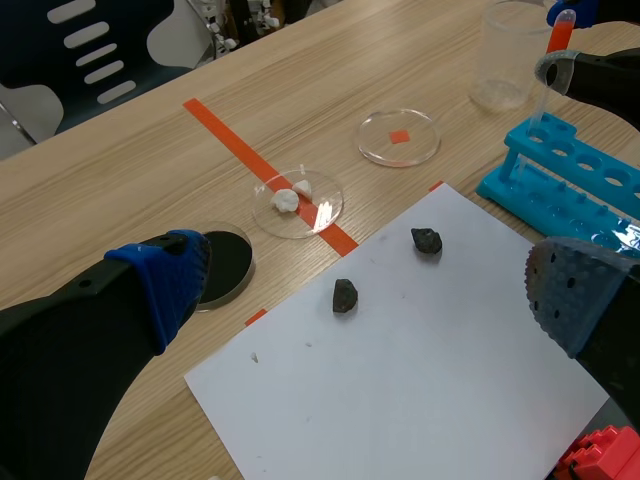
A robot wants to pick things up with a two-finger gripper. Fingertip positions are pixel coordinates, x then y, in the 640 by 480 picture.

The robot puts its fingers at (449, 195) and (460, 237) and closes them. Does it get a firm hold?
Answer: No

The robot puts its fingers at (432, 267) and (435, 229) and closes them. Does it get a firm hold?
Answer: Yes

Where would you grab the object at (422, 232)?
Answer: [[427, 221], [429, 275]]

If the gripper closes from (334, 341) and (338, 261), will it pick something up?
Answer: Yes

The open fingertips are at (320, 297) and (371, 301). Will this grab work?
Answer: Yes

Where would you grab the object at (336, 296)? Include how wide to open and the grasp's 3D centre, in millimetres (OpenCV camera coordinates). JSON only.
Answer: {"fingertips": [[322, 297], [369, 301]], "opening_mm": 38, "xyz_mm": [18, 43, 324]}

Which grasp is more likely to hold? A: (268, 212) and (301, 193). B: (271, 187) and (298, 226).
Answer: B

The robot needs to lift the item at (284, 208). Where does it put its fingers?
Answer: [[263, 189], [308, 222]]

